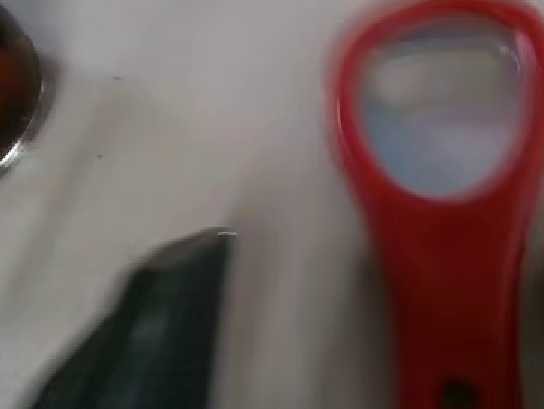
Say how far the surface at (x=95, y=87) is from the flat red bottle opener at pixel (x=450, y=221). (Unit: centimetres) Return JSON.
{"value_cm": 9.4}
What's farther from the viewpoint: the surface at (x=72, y=357) or the flat red bottle opener at pixel (x=450, y=221)? Return JSON.
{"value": "flat red bottle opener at pixel (x=450, y=221)"}
How far is the surface at (x=163, y=154) from me, looking through this camera (centimetres)? Return JSON.
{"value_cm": 13.2}
Does the surface at (x=148, y=101) lie beyond 6 centimeters of the camera? Return JSON.
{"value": true}
Estimate how far from the lens the surface at (x=313, y=278) is. (Unit: centimetres) Return JSON.
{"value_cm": 10.7}
Range to the surface at (x=95, y=87) (centimetres)? Return JSON.
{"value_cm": 14.7}
